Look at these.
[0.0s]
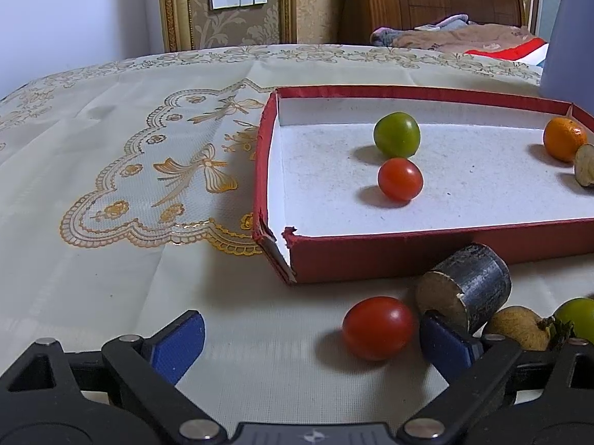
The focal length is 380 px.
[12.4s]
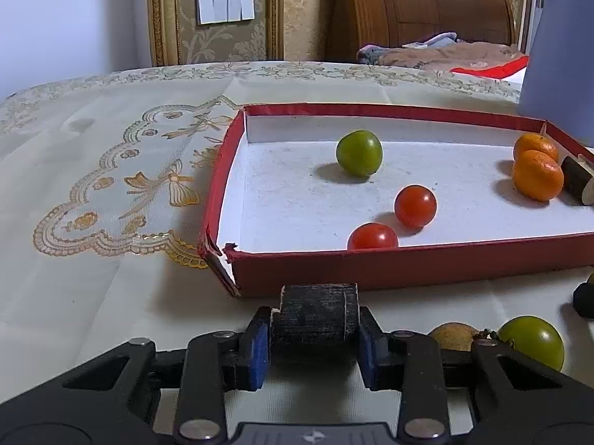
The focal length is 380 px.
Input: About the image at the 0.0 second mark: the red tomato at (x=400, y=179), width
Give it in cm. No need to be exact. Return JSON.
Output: {"value_cm": 3}
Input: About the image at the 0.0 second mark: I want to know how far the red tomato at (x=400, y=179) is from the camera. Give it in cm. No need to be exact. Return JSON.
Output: {"value_cm": 22}
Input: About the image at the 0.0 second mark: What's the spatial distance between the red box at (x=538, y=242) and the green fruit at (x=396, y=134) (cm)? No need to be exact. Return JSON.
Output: {"value_cm": 13}
